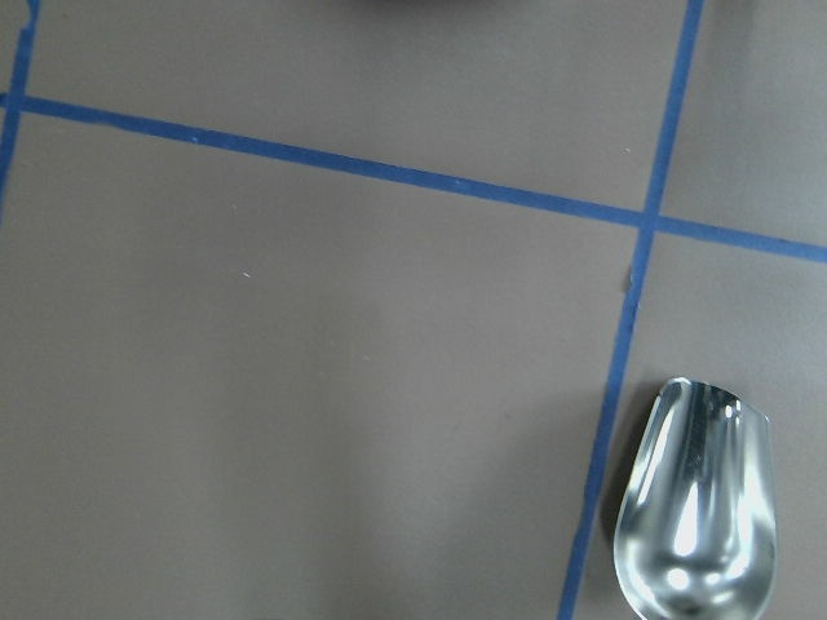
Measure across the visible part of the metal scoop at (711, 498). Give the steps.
Real span ≈ 9.1 cm
Endpoints: (623, 498), (773, 498)
Span in pixels = 773 - 623 = 150 px
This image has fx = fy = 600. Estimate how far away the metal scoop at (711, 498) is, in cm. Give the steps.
Distance = focal length · real span / span in pixels = 600 · 9.1 / 150 = 36.4 cm
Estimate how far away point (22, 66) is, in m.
0.364
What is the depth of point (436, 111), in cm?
36.9
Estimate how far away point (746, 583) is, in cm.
35.4
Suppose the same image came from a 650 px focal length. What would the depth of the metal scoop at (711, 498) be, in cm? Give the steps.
Distance = focal length · real span / span in pixels = 650 · 9.1 / 150 = 39.4 cm
